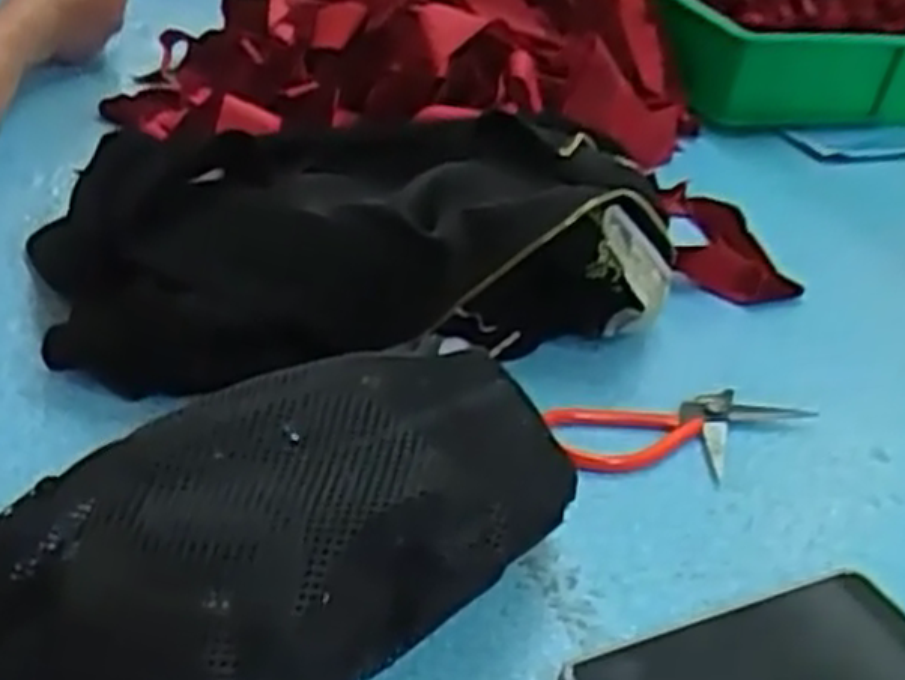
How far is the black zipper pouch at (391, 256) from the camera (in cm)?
63.3
